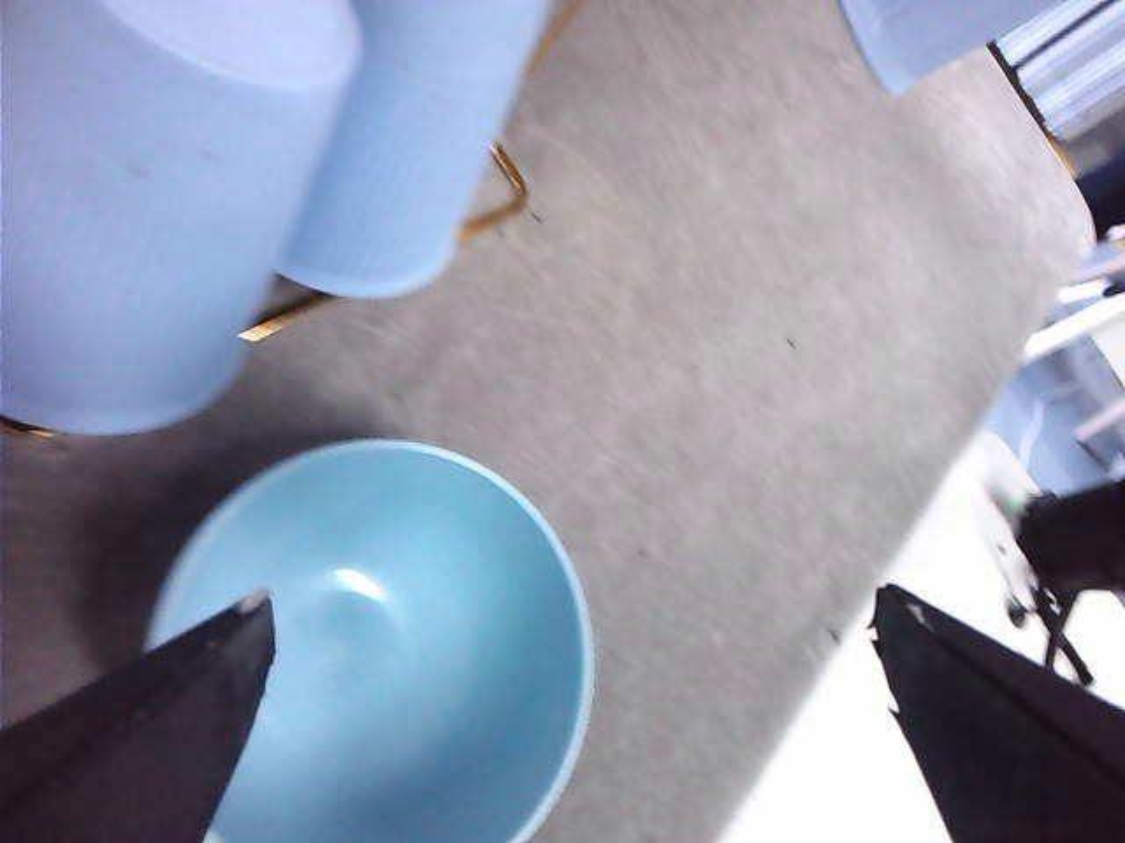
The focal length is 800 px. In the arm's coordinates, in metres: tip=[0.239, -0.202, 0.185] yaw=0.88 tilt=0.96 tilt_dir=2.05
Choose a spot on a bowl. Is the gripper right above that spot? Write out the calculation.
Bowl: pixel (424, 715)
Spot straight below the gripper: (332, 734)
Gap right in the picture: about 0.027 m
Gap up in the picture: about 0.007 m
Picture right, in the arm's axes = (cos(yaw), sin(yaw)) = (cos(0.88), sin(0.88)) = (0.637, 0.771)
Picture up, in the arm's axes = (-sin(yaw), cos(yaw)) = (-0.771, 0.637)
Move = gap right * picture right + gap up * picture up = 0.027 * (0.637, 0.771) + 0.007 * (-0.771, 0.637) = (0.012, 0.025) m
Goal = tip + move = (0.239, -0.202) + (0.012, 0.025) = (0.251, -0.177) m
Length of the move = sqrt(0.012^2 + 0.025^2) = 0.028 m
Lined up (within 0.02 m)? 0.028 >= 0.02, so no
